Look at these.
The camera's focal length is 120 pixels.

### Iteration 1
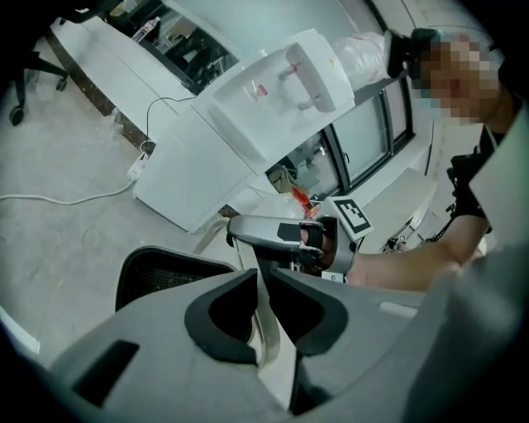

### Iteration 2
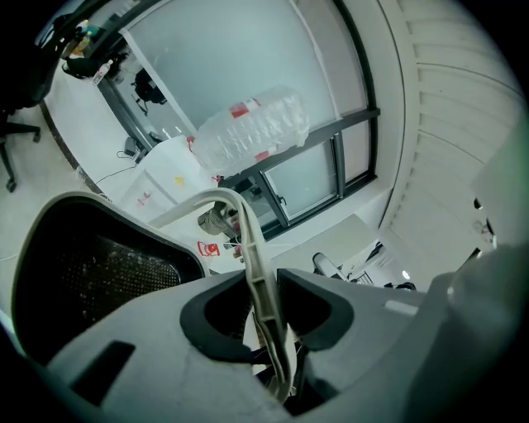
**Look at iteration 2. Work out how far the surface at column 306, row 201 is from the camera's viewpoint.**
58.3 inches

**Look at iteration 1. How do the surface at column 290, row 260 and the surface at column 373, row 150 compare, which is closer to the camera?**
The surface at column 290, row 260

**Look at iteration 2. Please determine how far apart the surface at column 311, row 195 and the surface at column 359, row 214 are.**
27.5 inches

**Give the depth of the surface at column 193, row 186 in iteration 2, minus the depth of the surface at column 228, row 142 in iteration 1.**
3.1 inches

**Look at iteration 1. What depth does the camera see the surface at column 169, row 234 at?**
16.4 inches

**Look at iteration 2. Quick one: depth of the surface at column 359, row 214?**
54.4 inches

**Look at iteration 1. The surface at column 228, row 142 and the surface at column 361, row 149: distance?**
58.8 inches

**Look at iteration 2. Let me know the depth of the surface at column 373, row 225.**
73.4 inches

